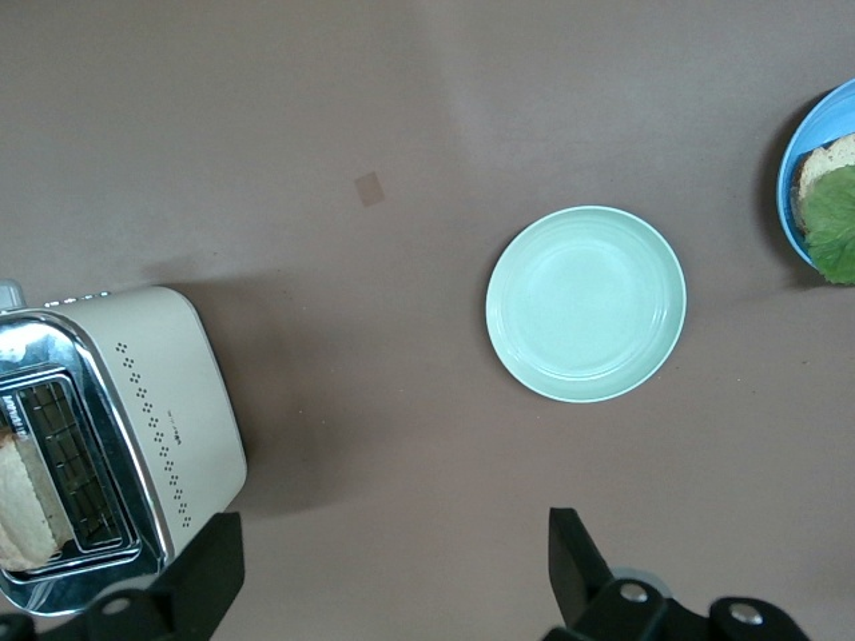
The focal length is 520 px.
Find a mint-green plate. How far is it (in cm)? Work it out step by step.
Position in the image: (585, 293)
Edge pixels: (514, 376), (657, 232)
Apparent size = √((657 − 514)² + (376 − 232)²) = 203 px
Real size ≈ 20.0 cm
Depth = focal length × real size / apparent size = 520 × 20.0 / 203 = 51.2 cm
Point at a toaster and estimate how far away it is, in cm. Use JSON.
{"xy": [111, 381], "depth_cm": 39.1}
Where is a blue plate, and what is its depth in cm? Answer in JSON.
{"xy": [830, 120], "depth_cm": 48.9}
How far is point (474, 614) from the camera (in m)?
0.617
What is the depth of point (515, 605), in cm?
61.2
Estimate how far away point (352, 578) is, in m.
0.613
